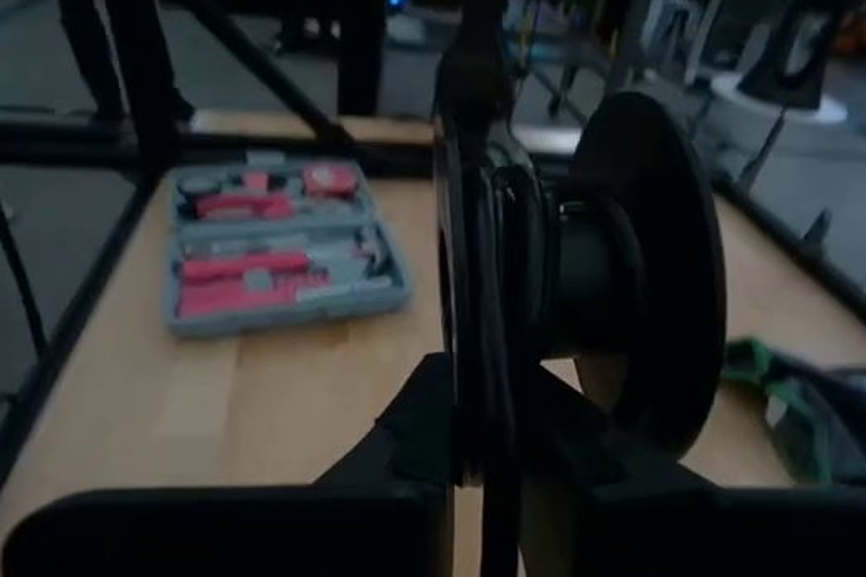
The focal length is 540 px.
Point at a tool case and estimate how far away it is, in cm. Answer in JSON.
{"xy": [285, 257], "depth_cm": 49.6}
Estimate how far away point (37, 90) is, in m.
2.72
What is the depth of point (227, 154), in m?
0.65
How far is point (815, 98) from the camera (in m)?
1.68
